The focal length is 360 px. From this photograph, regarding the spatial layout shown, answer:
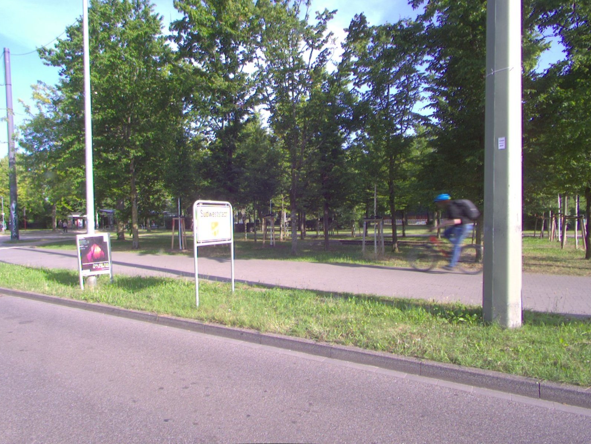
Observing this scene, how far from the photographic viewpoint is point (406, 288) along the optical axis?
7208 mm

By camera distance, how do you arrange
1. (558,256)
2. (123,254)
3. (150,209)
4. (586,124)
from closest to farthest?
(586,124), (558,256), (123,254), (150,209)

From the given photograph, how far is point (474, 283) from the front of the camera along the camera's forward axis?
7559mm

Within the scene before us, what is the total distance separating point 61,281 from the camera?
8699mm

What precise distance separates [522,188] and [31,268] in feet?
41.3

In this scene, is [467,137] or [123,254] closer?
[467,137]

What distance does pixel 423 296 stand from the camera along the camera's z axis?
21.4 ft

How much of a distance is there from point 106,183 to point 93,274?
10.7 meters

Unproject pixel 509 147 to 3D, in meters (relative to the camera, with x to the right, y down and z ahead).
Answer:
(2.67, -0.89, 4.75)

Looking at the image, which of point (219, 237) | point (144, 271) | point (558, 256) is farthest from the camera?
point (558, 256)

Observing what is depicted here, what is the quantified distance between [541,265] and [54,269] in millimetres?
13595

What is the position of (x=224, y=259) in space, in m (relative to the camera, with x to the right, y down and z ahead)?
(-2.42, 1.21, 12.07)

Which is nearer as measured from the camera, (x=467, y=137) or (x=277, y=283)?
(x=277, y=283)

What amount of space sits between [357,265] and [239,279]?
3.63 meters

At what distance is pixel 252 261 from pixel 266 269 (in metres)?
1.97

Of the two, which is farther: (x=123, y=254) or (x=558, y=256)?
(x=123, y=254)

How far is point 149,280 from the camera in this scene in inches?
323

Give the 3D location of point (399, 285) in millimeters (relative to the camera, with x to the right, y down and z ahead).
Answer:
(2095, 1241, 7469)

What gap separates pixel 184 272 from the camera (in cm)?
964

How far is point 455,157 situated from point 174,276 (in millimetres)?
8238

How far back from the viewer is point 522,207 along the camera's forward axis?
474cm

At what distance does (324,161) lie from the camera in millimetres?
16422

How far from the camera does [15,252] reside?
16.1 m
